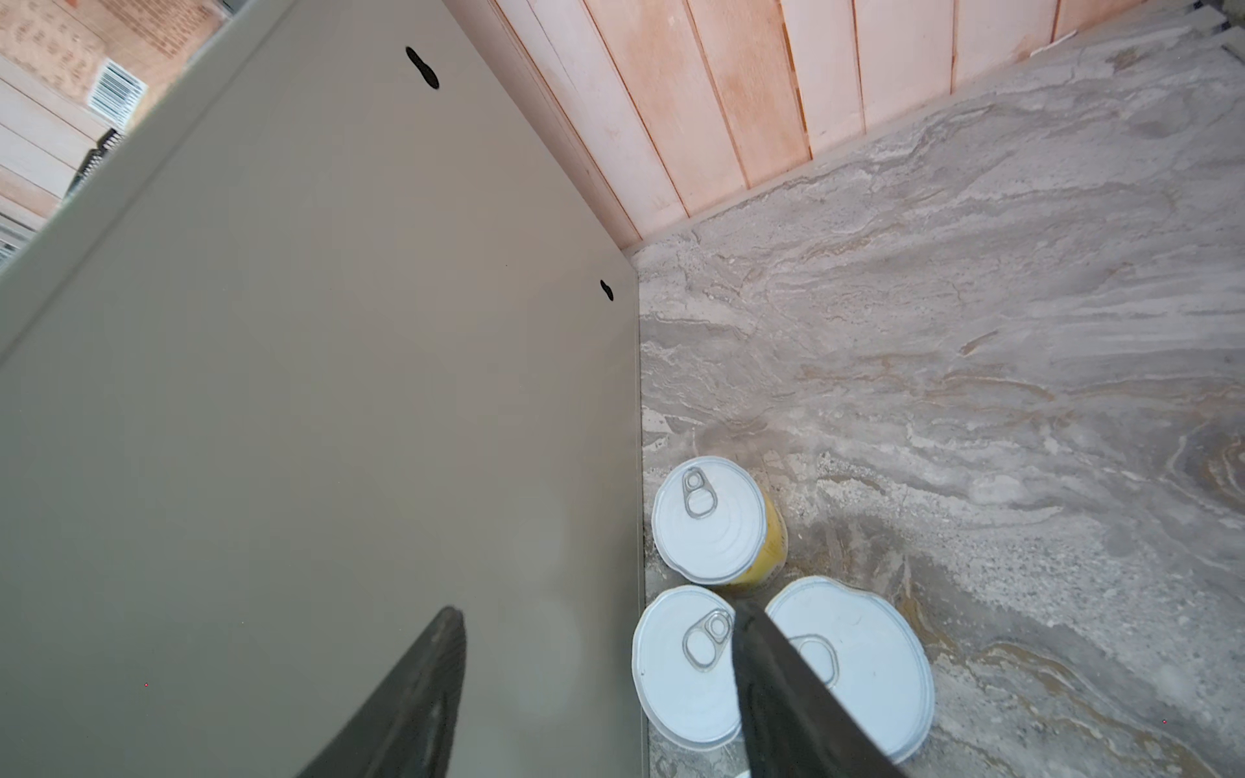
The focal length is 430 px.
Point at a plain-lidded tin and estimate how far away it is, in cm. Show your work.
Position in the image: (720, 530)
Opposite edges: (669, 564), (761, 492)
Size in the image = √((761 - 669)² + (564 - 492)²) = 117 px
Physical size ≈ 7.2 cm
Distance = focal length × physical size / size in the image = 430 × 7.2 / 117 = 26.5 cm
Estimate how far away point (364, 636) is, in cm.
15.7
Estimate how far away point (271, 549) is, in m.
0.140
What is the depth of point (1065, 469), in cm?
24.1
